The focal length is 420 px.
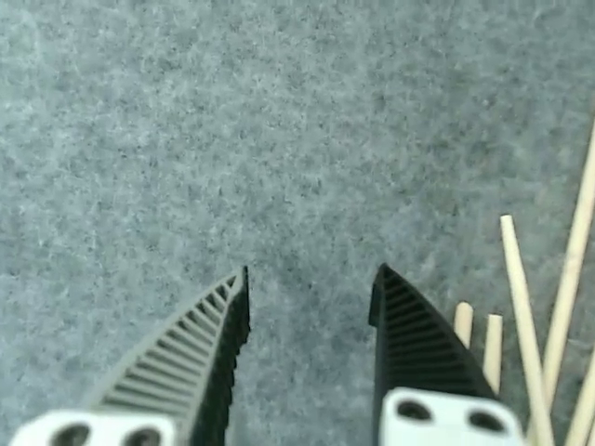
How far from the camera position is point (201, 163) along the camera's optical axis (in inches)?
5.57

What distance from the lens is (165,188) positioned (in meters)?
0.142

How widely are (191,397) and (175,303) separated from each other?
0.064m

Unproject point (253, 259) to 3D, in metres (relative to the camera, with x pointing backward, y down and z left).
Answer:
(-0.142, 0.013, 0.012)

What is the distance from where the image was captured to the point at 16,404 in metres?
0.141

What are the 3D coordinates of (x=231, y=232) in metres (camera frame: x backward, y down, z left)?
(-0.142, 0.004, 0.020)

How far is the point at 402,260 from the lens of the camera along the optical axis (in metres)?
0.144

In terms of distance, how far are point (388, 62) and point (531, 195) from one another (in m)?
0.066

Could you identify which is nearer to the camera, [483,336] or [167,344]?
[167,344]

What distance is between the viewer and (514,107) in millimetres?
143

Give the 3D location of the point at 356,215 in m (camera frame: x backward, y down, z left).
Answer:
(-0.143, -0.002, -0.023)

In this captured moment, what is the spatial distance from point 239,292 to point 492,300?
88 mm

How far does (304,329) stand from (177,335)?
0.181 feet

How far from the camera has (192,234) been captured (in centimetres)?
14.2

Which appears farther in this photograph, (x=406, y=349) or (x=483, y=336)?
(x=483, y=336)

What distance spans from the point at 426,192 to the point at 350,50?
2.13 inches

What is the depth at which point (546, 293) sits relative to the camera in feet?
0.478

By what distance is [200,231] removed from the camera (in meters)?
0.142

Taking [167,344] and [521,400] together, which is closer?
[167,344]

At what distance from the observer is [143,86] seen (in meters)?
0.140

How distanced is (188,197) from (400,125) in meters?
0.075
